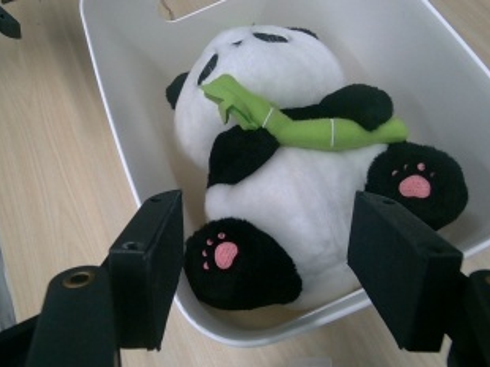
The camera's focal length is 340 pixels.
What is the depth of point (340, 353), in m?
0.263
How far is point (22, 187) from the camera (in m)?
0.356
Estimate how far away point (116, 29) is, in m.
0.260
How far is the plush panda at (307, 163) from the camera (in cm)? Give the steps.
True size ≈ 13.2 cm
Opposite edges: (207, 174), (436, 150)
Size in the image = √((436 − 207)² + (174 − 150)²) = 230 px
Distance = focal length × true size ÷ size in the image = 340 × 13.2 ÷ 230 = 19.5 cm
